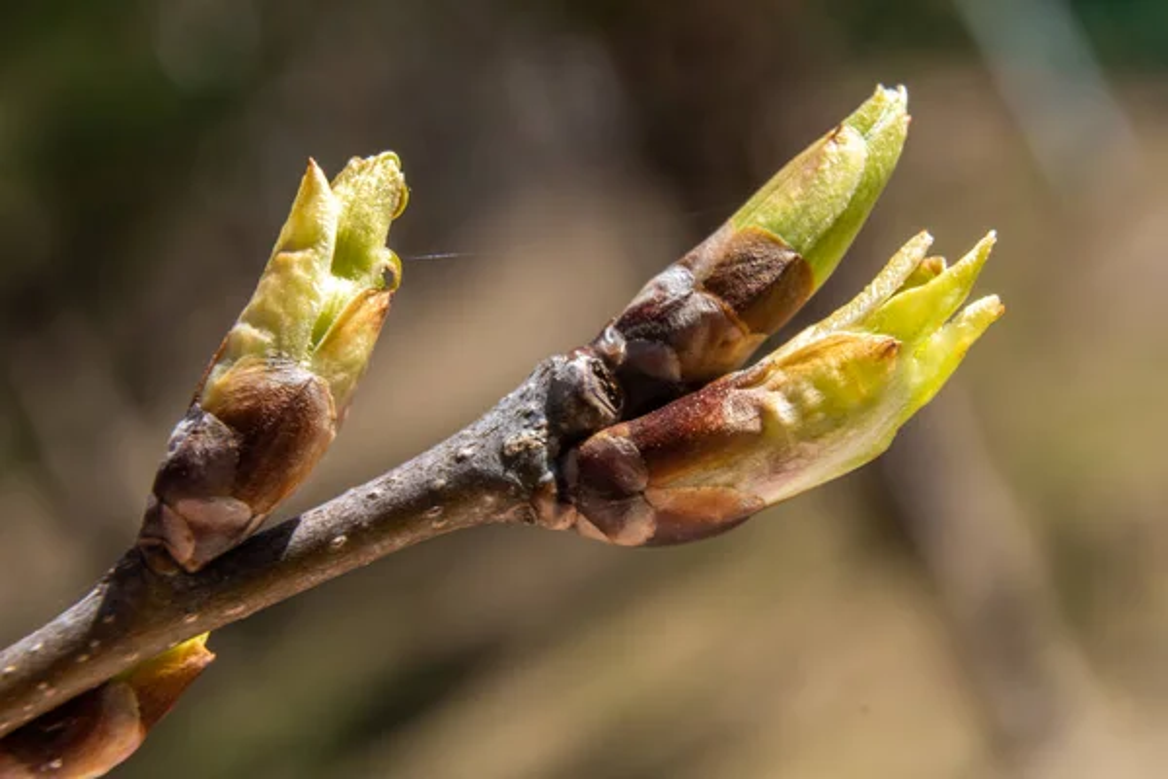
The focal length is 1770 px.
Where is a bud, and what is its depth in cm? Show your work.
Location: (787, 409)
Edges: (581, 530), (993, 296)
Apparent size = sqrt((993 - 581)**2 + (530 - 296)**2) = 474 px
Real size ~ 1.6 cm
Distance = focal length * real size / apparent size = 1770 * 1.6 / 474 = 6.0 cm
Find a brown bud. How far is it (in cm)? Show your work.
Location: (283, 369)
Edges: (170, 571), (392, 154)
Apparent size = sqrt((392 - 170)**2 + (571 - 154)**2) = 472 px
Real size ~ 1.5 cm
Distance = focal length * real size / apparent size = 1770 * 1.5 / 472 = 5.6 cm
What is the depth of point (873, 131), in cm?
6.1
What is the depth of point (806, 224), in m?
0.060
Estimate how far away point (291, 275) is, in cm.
5.8
